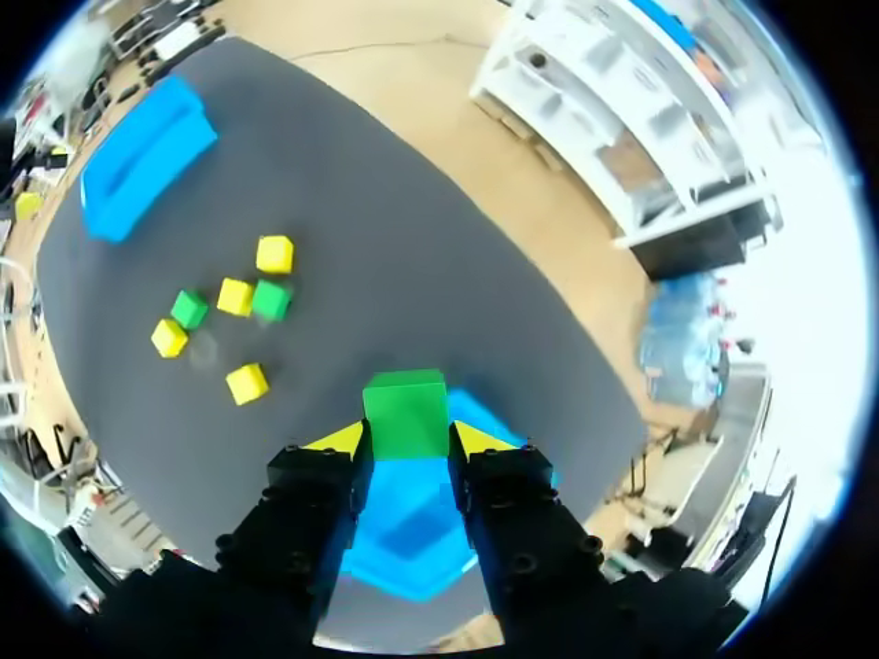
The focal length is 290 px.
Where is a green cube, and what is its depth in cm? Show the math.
Position in the image: (404, 401)
Endpoints: (365, 416), (446, 412)
Size in pixels = sqrt((446 - 365)^2 + (416 - 412)^2) = 81 px
True size ≈ 4.0 cm
Depth = focal length * true size / size in pixels = 290 * 4.0 / 81 = 14.3 cm
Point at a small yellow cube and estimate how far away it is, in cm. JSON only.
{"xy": [236, 294], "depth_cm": 24.8}
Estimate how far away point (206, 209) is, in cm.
26.9
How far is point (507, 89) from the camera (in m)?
1.021
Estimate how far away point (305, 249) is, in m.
0.291
